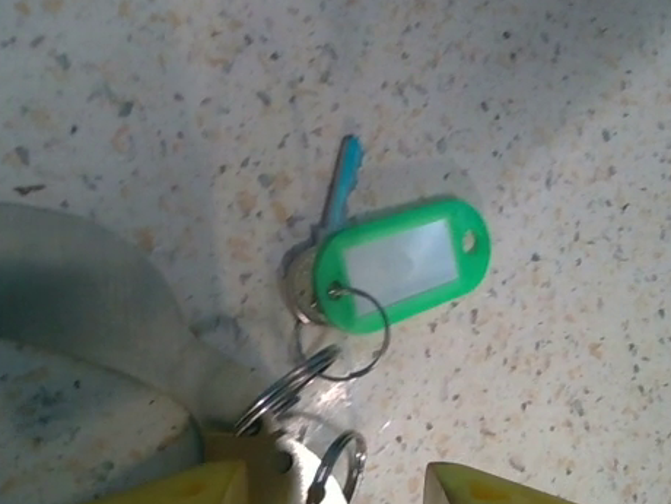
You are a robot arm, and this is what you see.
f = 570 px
What's the 3D distance pixel (482,478) to pixel (457,124) (centimetres)? A rough figure will do.
Answer:
Straight line: 8 centimeters.
Find the depth of pixel (457,124). Give it in centimetres. A rough figure will do.
Answer:
It's roughly 14 centimeters from the lens.
Are the camera and pixel (480,67) less than 10 centimeters apart?
Answer:
Nope
depth of pixel (406,140)
Give it in centimetres. A rough figure will do.
Answer:
Depth: 13 centimeters.
Tell me the distance from the camera to pixel (482,478). Give it in centimetres. A rough figure will do.
Answer:
It's 8 centimeters away.
